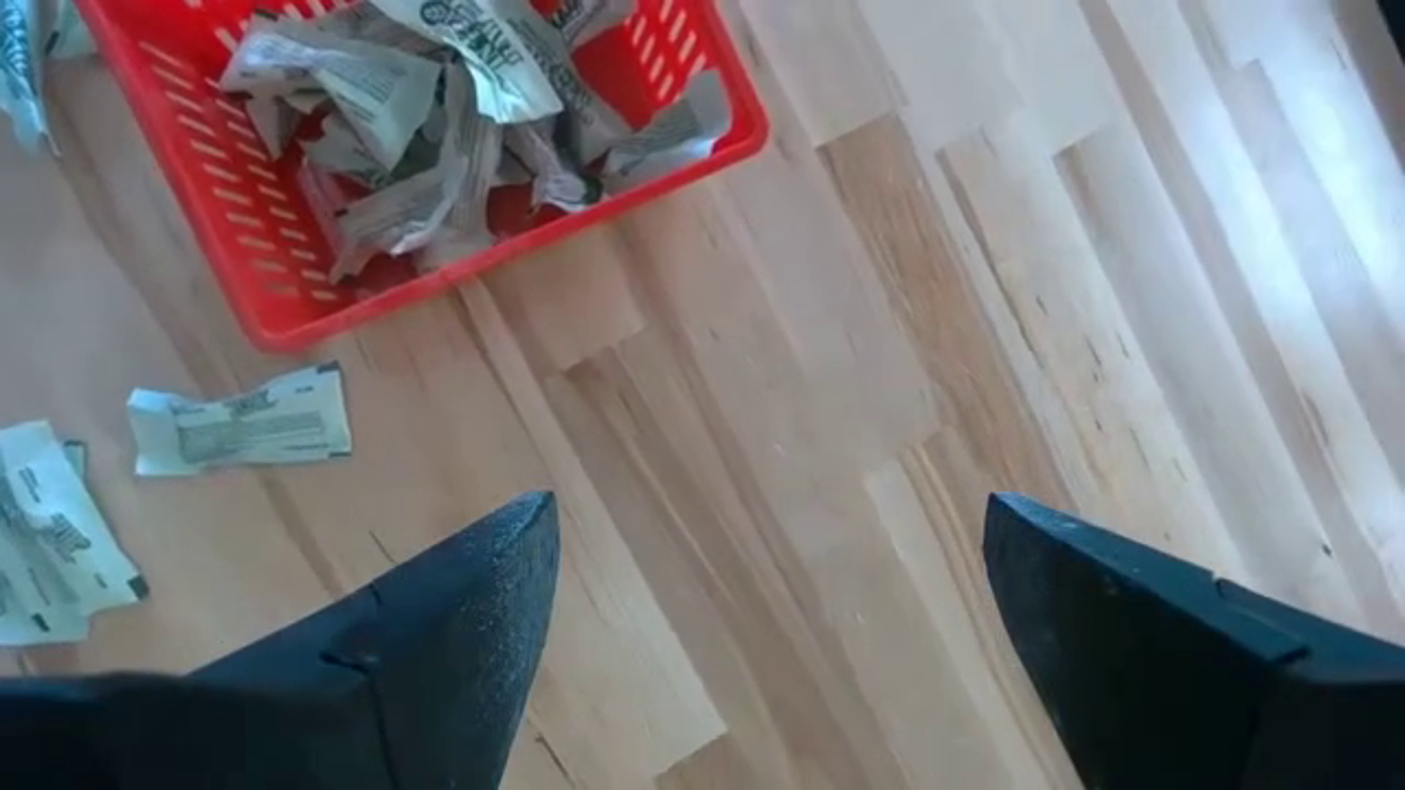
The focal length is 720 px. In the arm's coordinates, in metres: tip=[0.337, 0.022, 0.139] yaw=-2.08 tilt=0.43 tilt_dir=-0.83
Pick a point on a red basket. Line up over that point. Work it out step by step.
Red basket: at (167, 40)
Going straight down, the gripper lands at: (683, 466)
Offset right in the picture: about -0.149 m
Offset up in the picture: about 0.119 m
Picture right, in the arm's axes = (cos(yaw), sin(yaw)) = (cos(-2.08), sin(-2.08)) = (-0.487, -0.873)
Picture up, in the arm's axes = (-sin(yaw), cos(yaw)) = (0.873, -0.487)
Move = offset right * picture right + offset up * picture up = -0.149 * (-0.487, -0.873) + 0.119 * (0.873, -0.487) = (0.176, 0.072) m
Target = tip + move = (0.337, 0.022) + (0.176, 0.072) = (0.513, 0.094) m
Length of the move = sqrt(0.176^2 + 0.072^2) = 0.190 m
Already lined up (within 0.02 m)? 0.190 >= 0.02, so no
